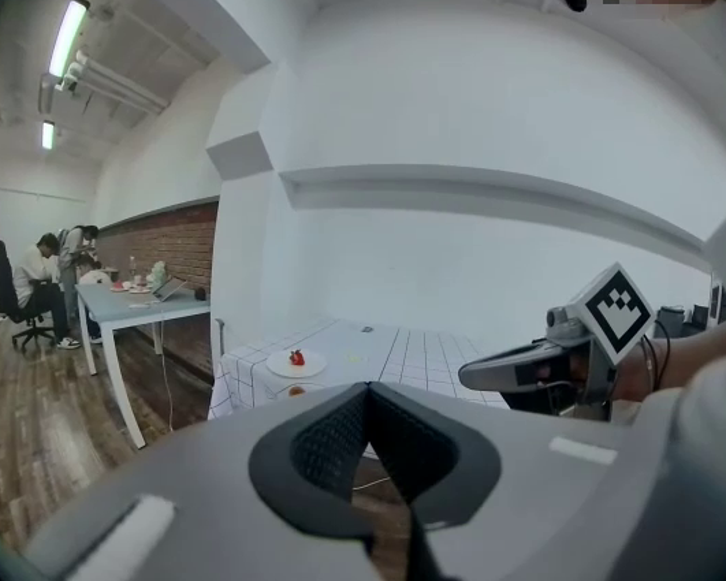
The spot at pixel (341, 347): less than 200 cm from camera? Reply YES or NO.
YES

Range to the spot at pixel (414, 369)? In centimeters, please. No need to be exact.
about 56 cm

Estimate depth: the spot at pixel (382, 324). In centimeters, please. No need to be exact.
about 101 cm

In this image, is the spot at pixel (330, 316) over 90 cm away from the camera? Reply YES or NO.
YES

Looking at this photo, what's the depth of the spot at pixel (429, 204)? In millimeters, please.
about 908 mm

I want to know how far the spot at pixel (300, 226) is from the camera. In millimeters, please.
about 1095 mm

